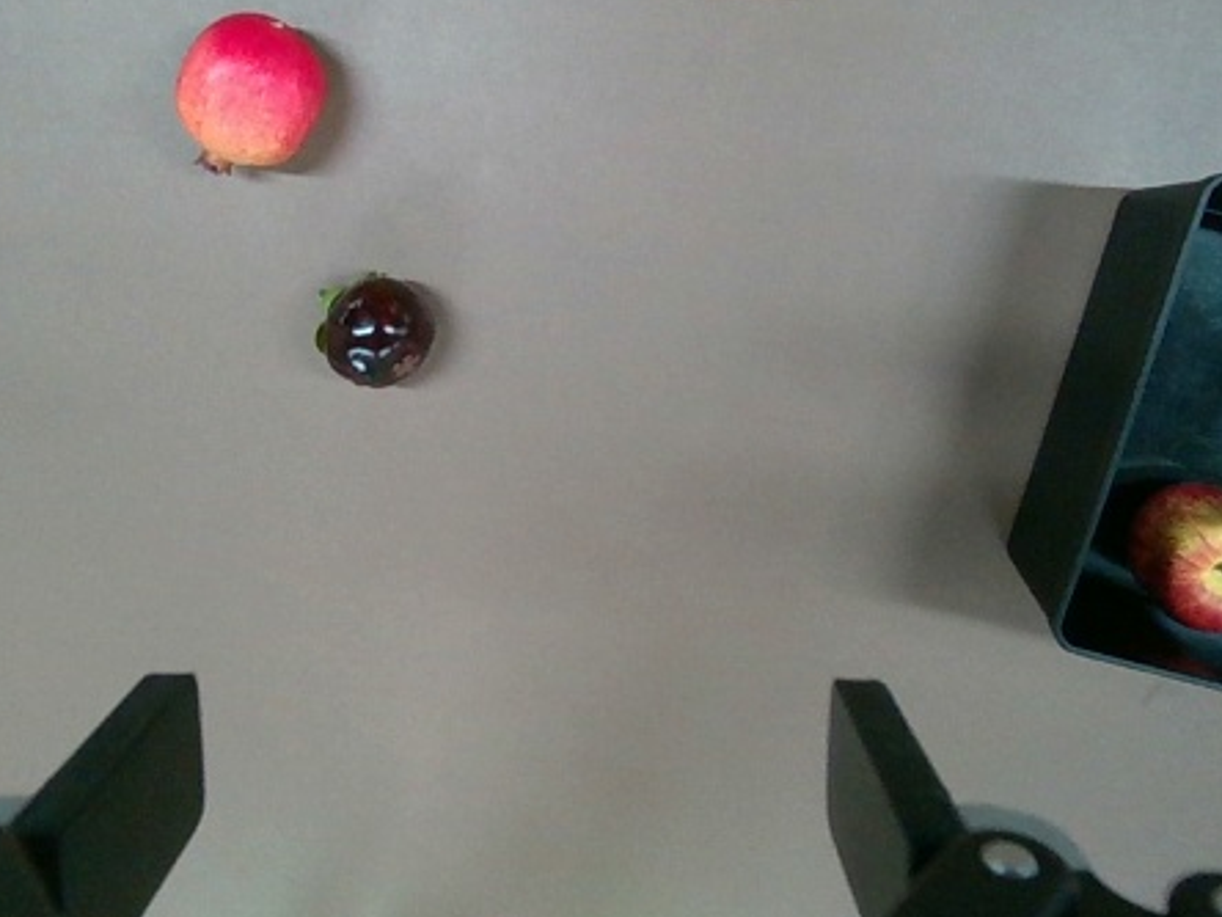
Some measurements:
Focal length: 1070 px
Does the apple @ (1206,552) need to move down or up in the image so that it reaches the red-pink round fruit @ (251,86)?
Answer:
up
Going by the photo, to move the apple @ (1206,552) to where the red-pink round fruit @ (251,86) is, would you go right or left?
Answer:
left
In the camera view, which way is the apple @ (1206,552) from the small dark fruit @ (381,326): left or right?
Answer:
right
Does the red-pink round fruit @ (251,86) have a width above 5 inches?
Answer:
nope
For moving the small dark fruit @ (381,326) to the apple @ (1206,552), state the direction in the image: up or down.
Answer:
down
